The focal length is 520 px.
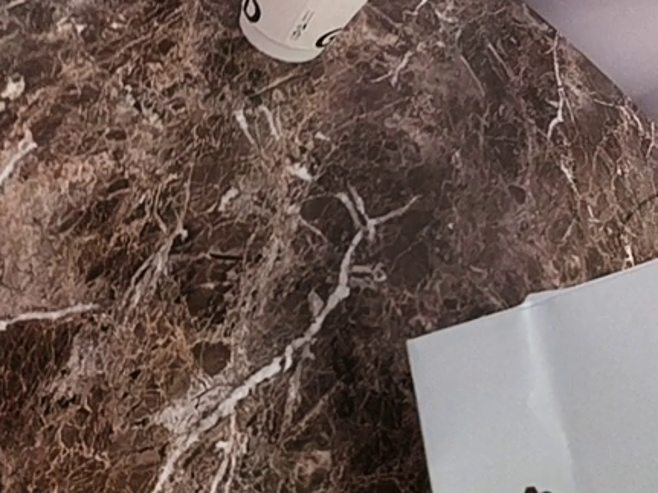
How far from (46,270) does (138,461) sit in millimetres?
90

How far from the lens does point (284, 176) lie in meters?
0.281

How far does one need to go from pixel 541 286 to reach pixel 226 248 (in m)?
0.212

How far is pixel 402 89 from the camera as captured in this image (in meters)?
0.354

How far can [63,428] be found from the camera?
0.186 metres

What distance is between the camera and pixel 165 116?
265 millimetres

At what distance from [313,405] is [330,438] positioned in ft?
0.058

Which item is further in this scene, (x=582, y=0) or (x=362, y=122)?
(x=582, y=0)

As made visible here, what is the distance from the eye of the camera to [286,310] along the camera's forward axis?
0.821ft

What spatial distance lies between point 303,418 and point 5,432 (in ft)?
0.432

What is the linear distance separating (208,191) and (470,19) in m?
0.321

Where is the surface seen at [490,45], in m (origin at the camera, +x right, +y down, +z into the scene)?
(0.145, -0.183, 0.435)

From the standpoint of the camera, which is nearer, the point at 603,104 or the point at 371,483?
the point at 371,483

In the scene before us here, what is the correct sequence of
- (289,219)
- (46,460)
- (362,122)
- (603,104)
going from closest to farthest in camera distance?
(46,460) → (289,219) → (362,122) → (603,104)

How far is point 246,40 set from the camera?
12.20 inches

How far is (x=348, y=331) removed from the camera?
26.0cm

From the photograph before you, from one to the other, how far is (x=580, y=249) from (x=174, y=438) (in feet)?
1.041

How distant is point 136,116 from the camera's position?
10.12 inches

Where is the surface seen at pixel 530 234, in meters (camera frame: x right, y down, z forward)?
(0.141, -0.009, 0.350)

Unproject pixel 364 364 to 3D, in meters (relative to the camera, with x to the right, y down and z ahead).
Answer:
(0.017, 0.058, 0.256)

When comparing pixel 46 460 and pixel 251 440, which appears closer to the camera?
pixel 46 460

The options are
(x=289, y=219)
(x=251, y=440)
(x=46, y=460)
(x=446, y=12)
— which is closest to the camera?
(x=46, y=460)

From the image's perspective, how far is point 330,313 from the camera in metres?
0.260
